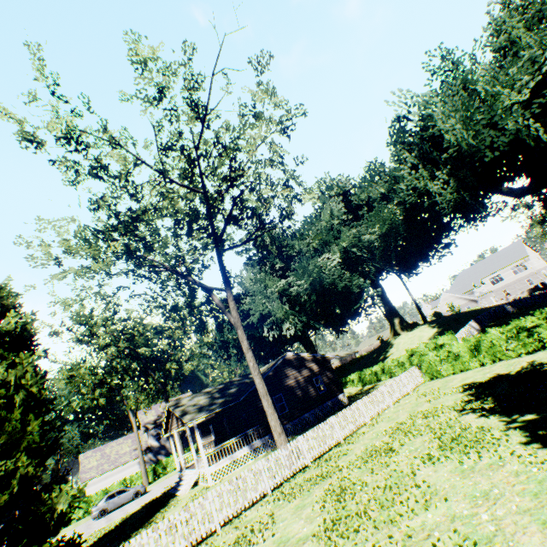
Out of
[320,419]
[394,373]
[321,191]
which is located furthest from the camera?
[321,191]

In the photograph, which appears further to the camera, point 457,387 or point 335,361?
point 335,361

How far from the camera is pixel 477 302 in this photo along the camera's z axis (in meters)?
61.2

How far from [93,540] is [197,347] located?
2363 cm

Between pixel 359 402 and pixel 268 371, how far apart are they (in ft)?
32.4

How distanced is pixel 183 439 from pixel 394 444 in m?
50.1

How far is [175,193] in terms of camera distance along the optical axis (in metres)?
15.2

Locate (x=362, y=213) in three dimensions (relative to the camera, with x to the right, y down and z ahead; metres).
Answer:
(16.38, -11.05, 50.16)

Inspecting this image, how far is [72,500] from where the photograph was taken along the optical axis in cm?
1359

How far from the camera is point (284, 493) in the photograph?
11.7 meters

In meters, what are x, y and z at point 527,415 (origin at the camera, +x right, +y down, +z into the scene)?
(8.33, 4.66, 8.96)

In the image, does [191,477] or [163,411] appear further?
[163,411]

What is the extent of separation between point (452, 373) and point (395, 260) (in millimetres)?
24935

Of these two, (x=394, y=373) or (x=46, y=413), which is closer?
(x=46, y=413)

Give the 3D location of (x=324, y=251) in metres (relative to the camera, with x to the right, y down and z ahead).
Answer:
(7.13, -3.06, 38.34)

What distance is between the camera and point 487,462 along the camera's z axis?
7422 millimetres

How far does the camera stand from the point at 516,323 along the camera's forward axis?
16.2 metres

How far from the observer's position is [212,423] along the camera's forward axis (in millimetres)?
31859

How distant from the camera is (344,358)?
2980 inches

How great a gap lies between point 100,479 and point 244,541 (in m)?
51.2

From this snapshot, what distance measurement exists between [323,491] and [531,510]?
22.4 feet

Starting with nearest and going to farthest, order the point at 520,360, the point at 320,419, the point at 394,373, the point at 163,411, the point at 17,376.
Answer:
the point at 17,376 < the point at 520,360 < the point at 320,419 < the point at 394,373 < the point at 163,411

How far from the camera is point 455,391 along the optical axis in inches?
594
